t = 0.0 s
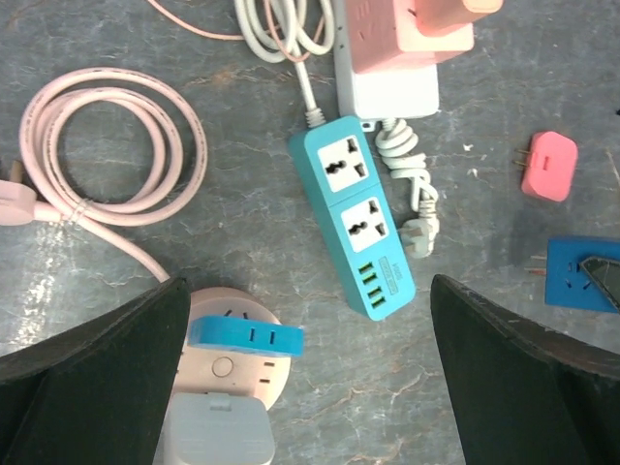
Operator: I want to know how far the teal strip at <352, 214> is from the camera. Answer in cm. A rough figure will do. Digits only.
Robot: 31
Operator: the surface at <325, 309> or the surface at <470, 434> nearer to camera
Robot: surface at <470, 434>
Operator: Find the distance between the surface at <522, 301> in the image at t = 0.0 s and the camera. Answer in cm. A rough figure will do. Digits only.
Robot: 44
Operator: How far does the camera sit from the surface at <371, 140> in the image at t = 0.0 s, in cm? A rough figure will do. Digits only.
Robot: 35
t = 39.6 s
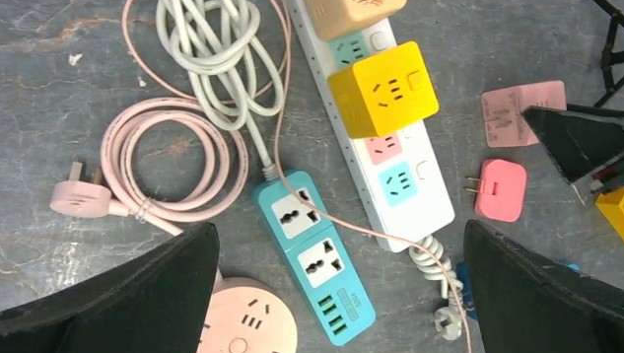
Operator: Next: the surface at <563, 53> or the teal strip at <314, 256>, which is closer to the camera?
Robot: teal strip at <314, 256>
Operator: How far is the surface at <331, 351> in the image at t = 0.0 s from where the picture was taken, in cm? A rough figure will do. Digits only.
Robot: 36
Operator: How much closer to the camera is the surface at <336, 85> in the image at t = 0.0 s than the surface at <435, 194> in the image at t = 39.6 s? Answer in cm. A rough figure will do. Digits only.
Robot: 8
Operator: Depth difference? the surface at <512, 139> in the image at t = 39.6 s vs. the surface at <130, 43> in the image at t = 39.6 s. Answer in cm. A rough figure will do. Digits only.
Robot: 10
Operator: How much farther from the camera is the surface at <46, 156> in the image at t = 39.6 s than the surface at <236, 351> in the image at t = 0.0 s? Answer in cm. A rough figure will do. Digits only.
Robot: 6
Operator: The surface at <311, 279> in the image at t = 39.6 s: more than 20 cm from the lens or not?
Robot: Yes.
